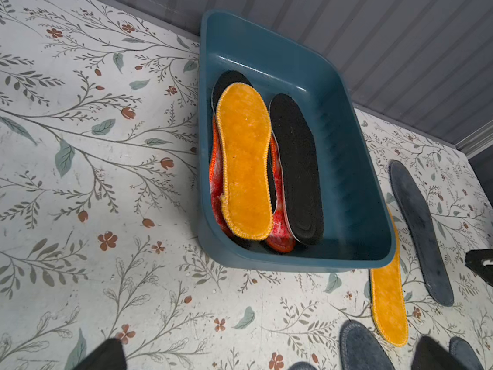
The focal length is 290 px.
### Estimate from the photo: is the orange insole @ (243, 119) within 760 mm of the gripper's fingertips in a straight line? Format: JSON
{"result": true}

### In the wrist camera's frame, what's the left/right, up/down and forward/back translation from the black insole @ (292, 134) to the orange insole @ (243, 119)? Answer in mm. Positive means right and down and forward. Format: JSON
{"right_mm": -68, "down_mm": -10, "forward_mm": -51}

